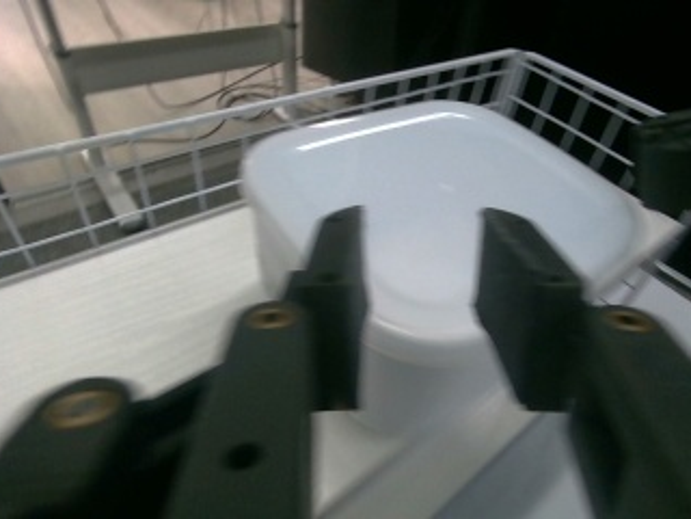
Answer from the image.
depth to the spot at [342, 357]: 0.086m.
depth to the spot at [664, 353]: 0.063m.
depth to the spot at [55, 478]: 0.055m.
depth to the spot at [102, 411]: 0.064m.
